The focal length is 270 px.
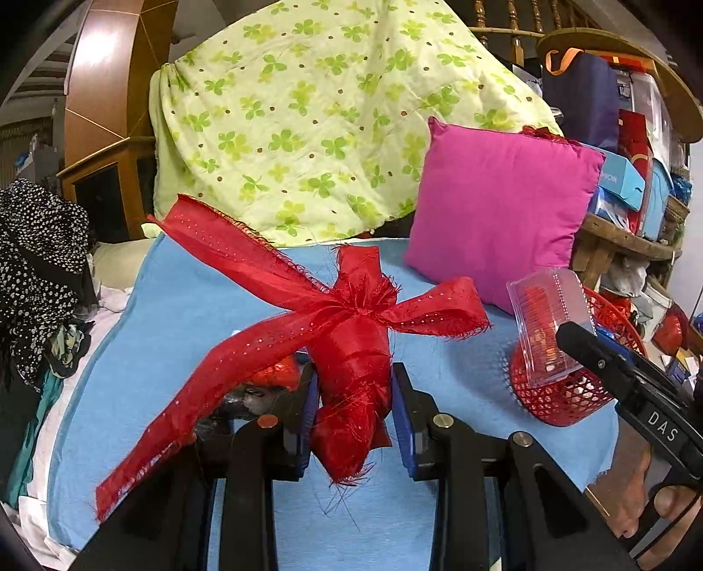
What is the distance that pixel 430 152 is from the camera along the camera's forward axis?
0.517 meters

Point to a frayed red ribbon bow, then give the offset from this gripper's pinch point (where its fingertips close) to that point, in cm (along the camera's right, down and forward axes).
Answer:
(351,351), offset (0.1, -1.5, -2.4)

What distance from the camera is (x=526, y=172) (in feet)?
1.174

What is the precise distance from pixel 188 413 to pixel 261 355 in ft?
0.107

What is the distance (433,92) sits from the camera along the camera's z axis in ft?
1.911

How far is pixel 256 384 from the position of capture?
0.299 metres

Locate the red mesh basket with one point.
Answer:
[562,395]

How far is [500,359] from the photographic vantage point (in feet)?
1.255

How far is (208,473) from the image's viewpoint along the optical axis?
61 millimetres

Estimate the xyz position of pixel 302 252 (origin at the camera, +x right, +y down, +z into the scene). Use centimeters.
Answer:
(-12.9, -13.3, 71.2)

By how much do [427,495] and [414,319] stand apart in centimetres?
21.2

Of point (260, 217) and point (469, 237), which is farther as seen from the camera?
point (260, 217)

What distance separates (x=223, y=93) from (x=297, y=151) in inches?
15.88

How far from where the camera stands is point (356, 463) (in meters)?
0.087

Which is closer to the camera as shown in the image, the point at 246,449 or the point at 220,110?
the point at 246,449

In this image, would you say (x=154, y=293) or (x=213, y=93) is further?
(x=213, y=93)

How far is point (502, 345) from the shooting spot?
40.8 cm

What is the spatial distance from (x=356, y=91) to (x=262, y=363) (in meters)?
1.085

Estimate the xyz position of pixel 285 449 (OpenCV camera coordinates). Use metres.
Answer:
(-0.019, 0.043, 0.069)

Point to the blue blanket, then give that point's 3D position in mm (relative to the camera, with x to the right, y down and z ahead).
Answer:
(184, 316), at (-328, 30, 462)
